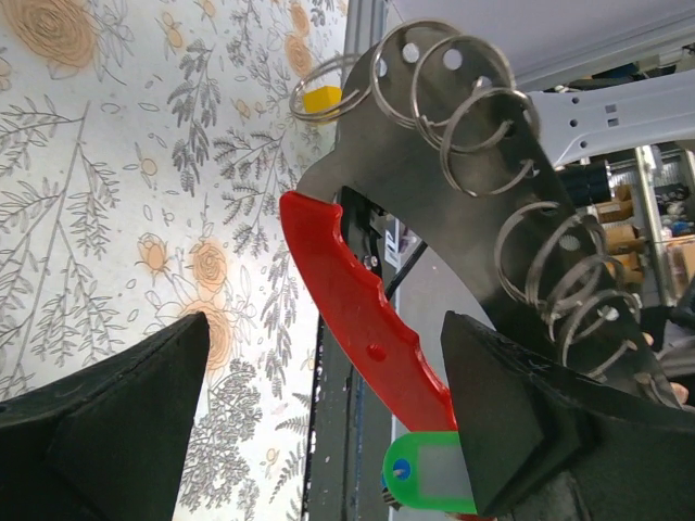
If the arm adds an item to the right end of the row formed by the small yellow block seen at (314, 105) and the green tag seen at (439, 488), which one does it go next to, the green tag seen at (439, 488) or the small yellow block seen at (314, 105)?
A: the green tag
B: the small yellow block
A
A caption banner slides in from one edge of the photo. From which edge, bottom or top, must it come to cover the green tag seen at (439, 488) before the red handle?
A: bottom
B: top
A
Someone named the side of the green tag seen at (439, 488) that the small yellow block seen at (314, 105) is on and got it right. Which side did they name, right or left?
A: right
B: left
B
